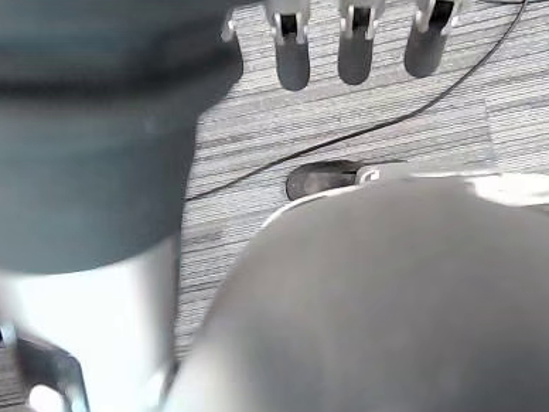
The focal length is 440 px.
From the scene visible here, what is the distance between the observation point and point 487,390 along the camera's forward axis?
74mm

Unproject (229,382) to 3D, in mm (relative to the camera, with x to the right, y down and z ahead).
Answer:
(-9, 34, 86)

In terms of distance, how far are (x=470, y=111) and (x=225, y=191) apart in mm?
348

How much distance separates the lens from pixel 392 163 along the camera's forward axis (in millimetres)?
610

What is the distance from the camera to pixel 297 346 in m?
0.09

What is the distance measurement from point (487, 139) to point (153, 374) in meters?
0.61

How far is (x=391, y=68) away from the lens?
0.60 m

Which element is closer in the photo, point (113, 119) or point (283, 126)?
point (113, 119)

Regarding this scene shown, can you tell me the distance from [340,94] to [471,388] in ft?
1.86

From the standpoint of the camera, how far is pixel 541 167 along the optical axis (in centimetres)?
59.7

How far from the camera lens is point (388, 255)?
0.340 ft

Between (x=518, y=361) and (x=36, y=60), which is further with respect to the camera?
(x=518, y=361)

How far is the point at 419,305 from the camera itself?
91 millimetres

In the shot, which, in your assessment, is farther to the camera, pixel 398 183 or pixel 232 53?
pixel 398 183

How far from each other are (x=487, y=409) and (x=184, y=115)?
64mm

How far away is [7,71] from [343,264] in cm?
7.6

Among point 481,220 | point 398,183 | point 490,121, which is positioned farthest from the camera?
point 490,121

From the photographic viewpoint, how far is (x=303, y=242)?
0.11 m

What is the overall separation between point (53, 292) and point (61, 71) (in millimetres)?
35

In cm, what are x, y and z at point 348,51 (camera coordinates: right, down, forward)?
(2.9, -6.1, 17.7)

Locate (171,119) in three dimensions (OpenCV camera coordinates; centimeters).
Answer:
(-1.4, -1.2, 6.0)

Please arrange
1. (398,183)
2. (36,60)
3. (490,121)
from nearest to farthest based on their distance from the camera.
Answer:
(36,60) < (398,183) < (490,121)

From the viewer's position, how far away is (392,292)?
9.5cm
